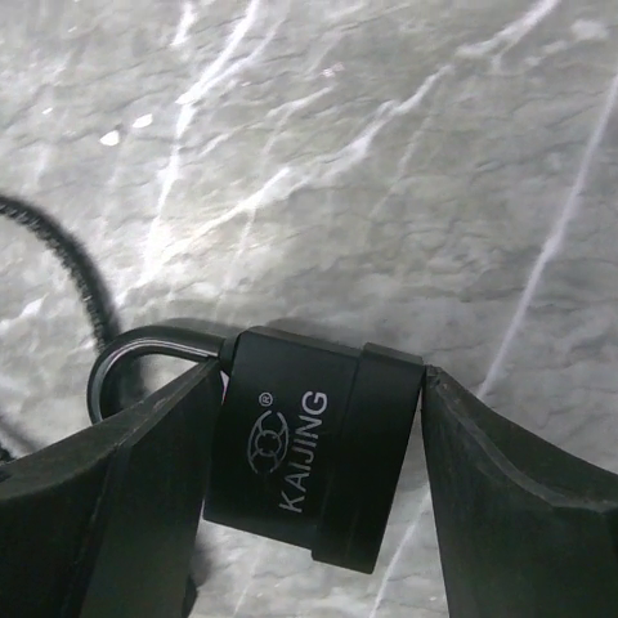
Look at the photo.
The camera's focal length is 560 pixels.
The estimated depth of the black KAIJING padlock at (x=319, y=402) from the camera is 139 mm.
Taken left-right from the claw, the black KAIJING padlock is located 1 mm to the right.
